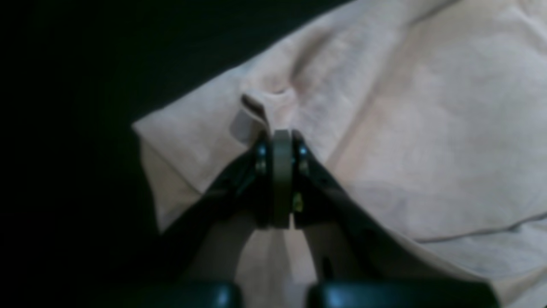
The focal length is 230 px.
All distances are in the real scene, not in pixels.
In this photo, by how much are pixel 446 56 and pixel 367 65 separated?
0.204ft

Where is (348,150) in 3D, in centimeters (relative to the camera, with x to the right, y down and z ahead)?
(4.6, -0.4, 15.2)

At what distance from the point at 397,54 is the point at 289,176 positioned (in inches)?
4.72

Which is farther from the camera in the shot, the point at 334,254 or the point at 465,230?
the point at 465,230

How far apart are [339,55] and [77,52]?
16.1 centimetres

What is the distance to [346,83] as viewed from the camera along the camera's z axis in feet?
0.45

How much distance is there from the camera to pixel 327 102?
138 millimetres

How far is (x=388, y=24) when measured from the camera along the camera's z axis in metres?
0.14

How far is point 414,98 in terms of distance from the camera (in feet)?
0.51

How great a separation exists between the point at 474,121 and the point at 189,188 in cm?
18.8

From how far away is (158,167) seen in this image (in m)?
0.14

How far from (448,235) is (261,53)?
172mm

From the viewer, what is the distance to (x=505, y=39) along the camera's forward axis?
0.15 meters

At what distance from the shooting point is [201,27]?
14.2cm

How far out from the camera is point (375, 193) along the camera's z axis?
0.506ft

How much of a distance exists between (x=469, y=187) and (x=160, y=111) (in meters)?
0.21

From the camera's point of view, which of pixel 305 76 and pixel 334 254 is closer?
pixel 334 254

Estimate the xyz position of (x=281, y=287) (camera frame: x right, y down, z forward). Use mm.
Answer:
(2, 78, 138)

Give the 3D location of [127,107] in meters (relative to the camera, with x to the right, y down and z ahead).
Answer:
(-0.092, -0.030, 0.141)

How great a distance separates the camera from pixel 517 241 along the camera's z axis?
0.496ft

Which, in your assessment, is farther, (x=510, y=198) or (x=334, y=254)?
(x=510, y=198)
